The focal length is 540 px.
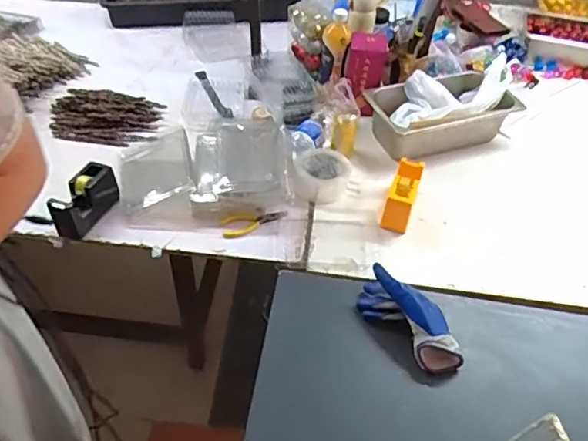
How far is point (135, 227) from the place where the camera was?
3.215ft

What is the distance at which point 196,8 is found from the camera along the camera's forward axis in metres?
1.51

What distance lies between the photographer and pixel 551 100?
1.37m

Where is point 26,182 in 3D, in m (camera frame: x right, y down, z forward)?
(-0.257, -0.037, 0.522)

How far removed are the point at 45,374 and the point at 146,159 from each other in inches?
19.92

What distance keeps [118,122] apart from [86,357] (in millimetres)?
673

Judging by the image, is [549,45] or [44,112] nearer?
[44,112]

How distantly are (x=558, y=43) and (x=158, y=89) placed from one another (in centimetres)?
107.9

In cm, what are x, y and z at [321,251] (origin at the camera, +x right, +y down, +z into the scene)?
(4.9, 5.6, 96.5)

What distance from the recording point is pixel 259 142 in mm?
1084

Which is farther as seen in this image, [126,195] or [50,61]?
[50,61]

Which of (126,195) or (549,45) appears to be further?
(549,45)

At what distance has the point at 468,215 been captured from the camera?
107.4 cm

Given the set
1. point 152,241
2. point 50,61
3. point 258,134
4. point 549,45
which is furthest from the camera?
point 549,45

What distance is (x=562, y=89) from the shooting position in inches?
55.46

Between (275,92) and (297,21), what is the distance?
0.17 m

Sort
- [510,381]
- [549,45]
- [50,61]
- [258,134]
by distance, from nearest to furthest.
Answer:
[510,381]
[258,134]
[50,61]
[549,45]

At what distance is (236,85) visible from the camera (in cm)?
131.7

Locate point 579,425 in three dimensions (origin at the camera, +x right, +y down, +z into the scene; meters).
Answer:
(0.407, 0.292, 0.772)

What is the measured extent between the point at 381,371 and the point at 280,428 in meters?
0.17

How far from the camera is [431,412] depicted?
0.78m

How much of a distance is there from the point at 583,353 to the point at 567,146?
1.889 feet

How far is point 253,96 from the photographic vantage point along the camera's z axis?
1.29m
